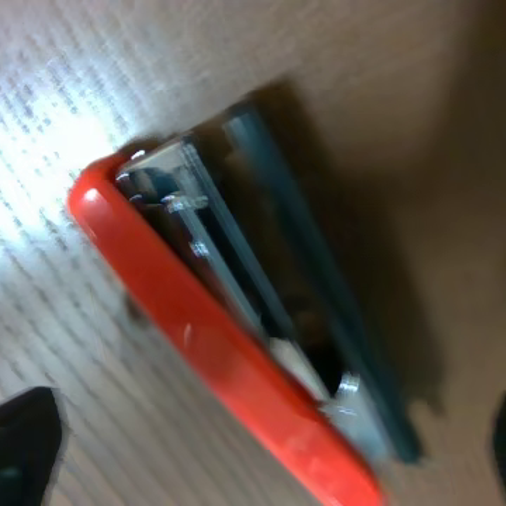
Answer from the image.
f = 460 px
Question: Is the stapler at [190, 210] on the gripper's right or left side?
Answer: Aligning the TCP with the stapler at [190, 210] requires a shift to the left.

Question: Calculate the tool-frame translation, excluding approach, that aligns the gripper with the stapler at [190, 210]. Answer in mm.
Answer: The in-plane displacement from the gripper axis to the stapler at [190, 210] amounts to 15mm to the left and 42mm up.

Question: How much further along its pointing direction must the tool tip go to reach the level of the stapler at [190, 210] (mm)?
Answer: Along the tool axis, the stapler at [190, 210] sits beyond the tool tip by 10mm.

